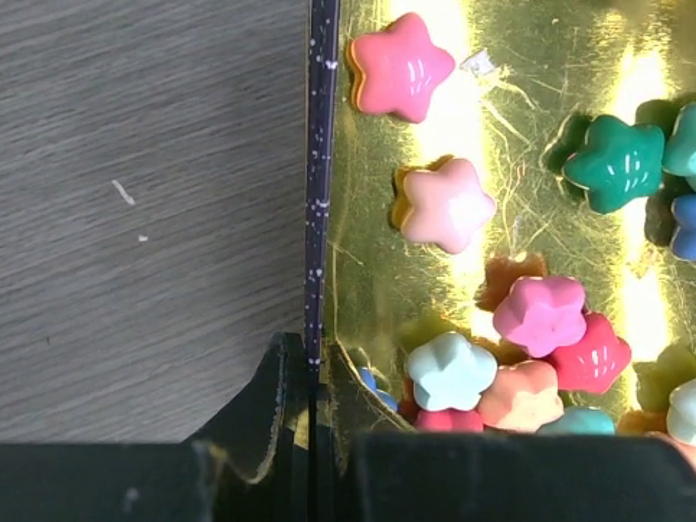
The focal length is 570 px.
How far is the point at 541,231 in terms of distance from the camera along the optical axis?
0.17 metres

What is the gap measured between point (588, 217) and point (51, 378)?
0.625 feet

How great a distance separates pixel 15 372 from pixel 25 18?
12.5 cm

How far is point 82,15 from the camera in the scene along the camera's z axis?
196 mm

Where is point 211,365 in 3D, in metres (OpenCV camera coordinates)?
(-0.051, 0.039, 0.209)

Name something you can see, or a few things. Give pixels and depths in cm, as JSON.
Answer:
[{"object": "candies", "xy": [538, 313], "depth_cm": 16.1}]

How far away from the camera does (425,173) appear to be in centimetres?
16.0

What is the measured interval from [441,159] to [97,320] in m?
0.13

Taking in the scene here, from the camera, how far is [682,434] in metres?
0.18

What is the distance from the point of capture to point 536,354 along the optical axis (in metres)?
0.17

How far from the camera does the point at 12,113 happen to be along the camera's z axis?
7.62 inches

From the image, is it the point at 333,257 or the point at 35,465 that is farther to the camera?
the point at 333,257

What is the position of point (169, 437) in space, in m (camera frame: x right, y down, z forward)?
(-0.067, 0.066, 0.207)

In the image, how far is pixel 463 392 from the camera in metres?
0.16

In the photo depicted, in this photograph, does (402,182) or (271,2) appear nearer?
(402,182)

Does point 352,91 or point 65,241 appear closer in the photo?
point 352,91

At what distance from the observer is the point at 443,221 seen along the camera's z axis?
15.8 centimetres

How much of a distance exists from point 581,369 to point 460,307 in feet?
0.13
